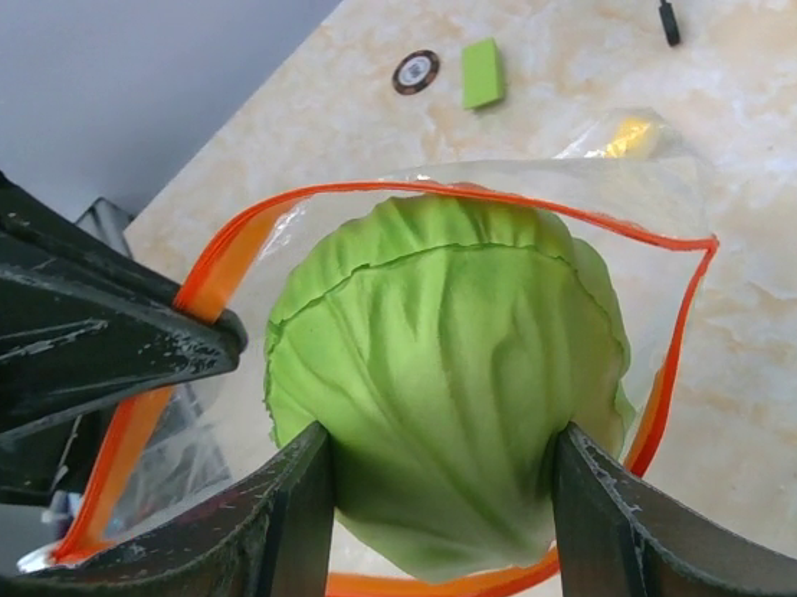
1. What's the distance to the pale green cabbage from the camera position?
The depth is 12.0 cm.
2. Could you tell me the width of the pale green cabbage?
6.8 cm
